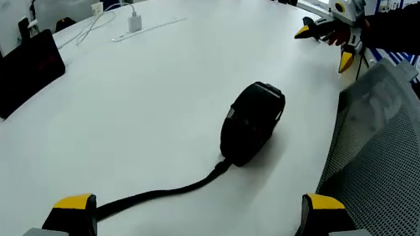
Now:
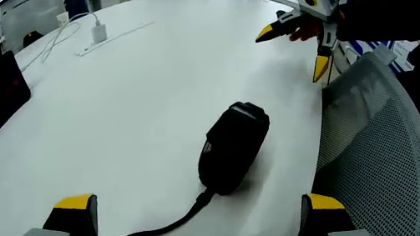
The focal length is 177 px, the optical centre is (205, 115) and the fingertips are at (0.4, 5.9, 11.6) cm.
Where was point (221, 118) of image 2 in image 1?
[244, 92]
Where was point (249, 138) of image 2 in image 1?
[267, 109]
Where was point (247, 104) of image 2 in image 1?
[267, 84]
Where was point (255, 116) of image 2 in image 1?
[274, 92]
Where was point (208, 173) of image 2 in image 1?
[228, 142]
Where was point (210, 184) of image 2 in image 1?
[229, 152]
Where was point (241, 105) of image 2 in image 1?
[262, 84]
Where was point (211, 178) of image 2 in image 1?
[230, 147]
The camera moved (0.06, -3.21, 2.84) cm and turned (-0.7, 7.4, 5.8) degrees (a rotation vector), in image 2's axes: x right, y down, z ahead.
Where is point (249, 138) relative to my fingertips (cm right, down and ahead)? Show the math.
In image 1: (267, 109)
Lens distortion: small
Corrected for the turn = (267, 109) rotated by (0.7, -7.4, -5.8) degrees = (241, 102)
Shift in y = 102 - 138 = -36 px
Pixels from centre = 102 - 115 = -13 px
Depth = (focal length * move down - pixels from centre * move ahead) / shift = (177 * (-3.21) - (-13) * 2.84) / (-36) = (-568.17 - (-36.92)) / (-36) = -531.25 / (-36) = 14.8 cm
Right of the camera = (x - centre x) * depth / focal length = (249 - 205) * 14.8 / 177 = 3.7 cm
Down from the camera = (y - centre y) * depth / focal length = (138 - 115) * 14.8 / 177 = 1.9 cm
From the fingertips = (right, down, depth) - fingertips = (3.7, 1.9, 14.8) - (0.4, 5.9, 11.6) = (3.3, -4.0, 3.2) cm
Between the fingers? no
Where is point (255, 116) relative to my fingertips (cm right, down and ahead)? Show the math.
In image 1: (274, 92)
Lens distortion: small
Corrected for the turn = (274, 92) rotated by (0.7, -7.4, -5.8) degrees = (246, 85)
Shift in y = 85 - 116 = -31 px
Pixels from centre = 85 - 115 = -30 px
Depth = (focal length * move down - pixels from centre * move ahead) / shift = (177 * (-3.21) - (-30) * 2.84) / (-31) = (-568.17 - (-85.2)) / (-31) = -482.97 / (-31) = 15.6 cm
Right of the camera ≈ 4.6 cm
Down from the camera ≈ 0.1 cm
From the fingertips = (right, down, depth) - fingertips = (4.6, 0.1, 15.6) - (0.4, 5.9, 11.6) = (4.2, -5.8, 4.0) cm
Between the fingers? no
